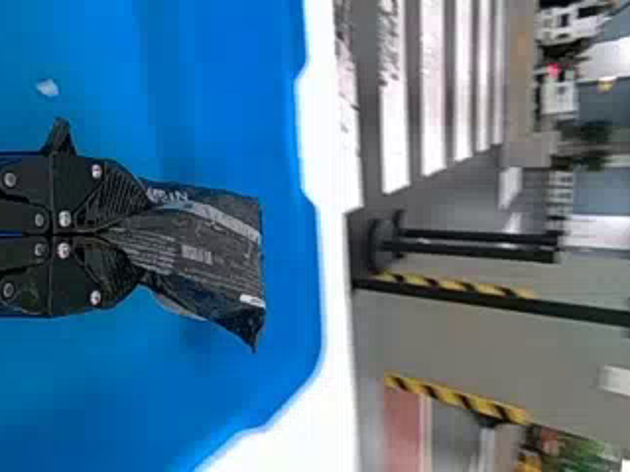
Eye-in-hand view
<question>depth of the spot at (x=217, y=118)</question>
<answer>Around 27 centimetres.</answer>
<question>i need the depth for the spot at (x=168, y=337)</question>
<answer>Close to 27 centimetres.</answer>
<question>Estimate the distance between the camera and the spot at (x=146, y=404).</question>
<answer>23 centimetres or so.</answer>
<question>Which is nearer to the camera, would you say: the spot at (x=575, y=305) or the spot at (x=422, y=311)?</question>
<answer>I'd say the spot at (x=575, y=305).</answer>
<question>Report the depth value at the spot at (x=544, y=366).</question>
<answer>Close to 217 centimetres.</answer>
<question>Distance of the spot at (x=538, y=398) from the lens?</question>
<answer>I'd estimate 222 centimetres.</answer>
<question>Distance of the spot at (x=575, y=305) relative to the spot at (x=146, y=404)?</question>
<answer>Estimated: 145 centimetres.</answer>
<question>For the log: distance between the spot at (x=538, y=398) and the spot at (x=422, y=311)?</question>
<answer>Close to 69 centimetres.</answer>
